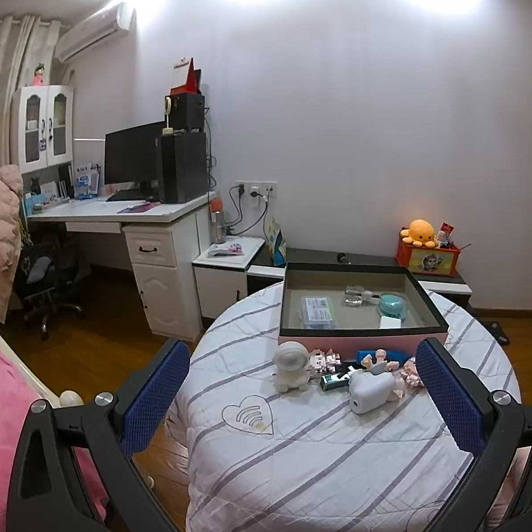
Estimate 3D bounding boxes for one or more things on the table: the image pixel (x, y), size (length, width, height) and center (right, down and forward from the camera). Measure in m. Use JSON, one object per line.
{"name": "white astronaut figurine", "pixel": [291, 359], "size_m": [0.048, 0.032, 0.058], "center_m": [0.033, 0.139, 0.351]}

